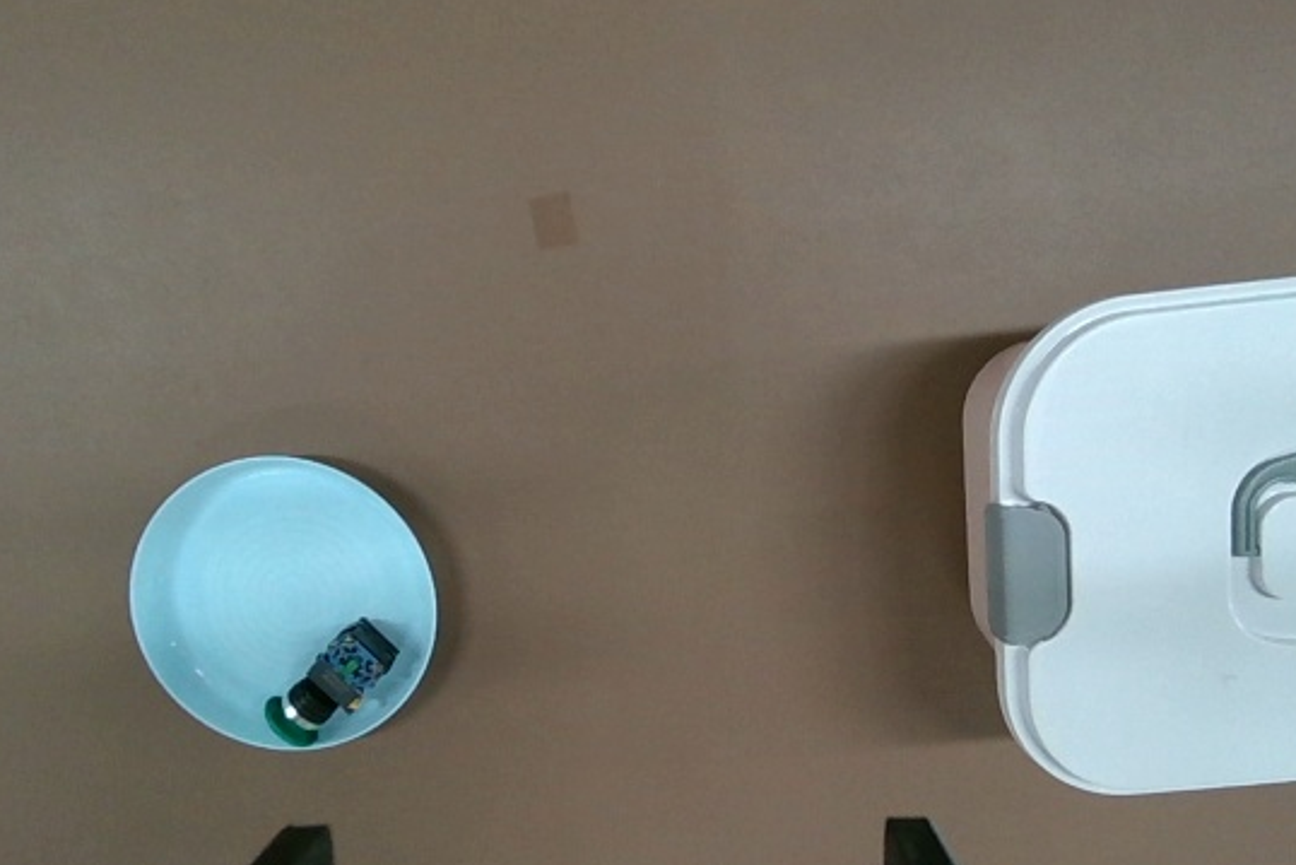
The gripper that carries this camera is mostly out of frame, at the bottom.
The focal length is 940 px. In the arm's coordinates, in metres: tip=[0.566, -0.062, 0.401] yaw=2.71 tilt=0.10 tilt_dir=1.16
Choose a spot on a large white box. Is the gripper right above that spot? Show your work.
Large white box: at (1198, 620)
Spot straight below the gripper: (656, 462)
Gap right in the picture ≈ 0.253 m
Gap up in the picture ≈ -0.055 m
Picture right, in the arm's axes = (cos(yaw), sin(yaw)) = (cos(2.71), sin(2.71)) = (-0.908, 0.418)
Picture up, in the arm's axes = (-sin(yaw), cos(yaw)) = (-0.418, -0.908)
Move = gap right × picture right + gap up × picture up = 0.253 × (-0.908, 0.418) + (-0.055) × (-0.418, -0.908) = (-0.207, 0.156) m
New position = tip + move = (0.566, -0.062) + (-0.207, 0.156) = (0.359, 0.094) m
Length of the move = √((-0.207)² + 0.156²) = 0.259 m
Lined up (within 0.02 m)? 0.259 ≥ 0.02, so no
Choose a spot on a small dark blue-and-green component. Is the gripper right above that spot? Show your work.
Small dark blue-and-green component: at (338, 675)
Spot straight below the gripper: (656, 462)
Gap right in the picture ≈ -0.193 m
Gap up in the picture ≈ -0.120 m
Picture right, in the arm's axes = (cos(yaw), sin(yaw)) = (cos(2.71), sin(2.71)) = (-0.908, 0.418)
Picture up, in the arm's axes = (-sin(yaw), cos(yaw)) = (-0.418, -0.908)
Move = gap right × picture right + gap up × picture up = -0.193 × (-0.908, 0.418) + (-0.120) × (-0.418, -0.908) = (0.225, 0.028) m
New position = tip + move = (0.566, -0.062) + (0.225, 0.028) = (0.791, -0.034) m
Length of the move = √(0.225² + 0.028²) = 0.227 m
Lined up (within 0.02 m)? 0.227 ≥ 0.02, so no
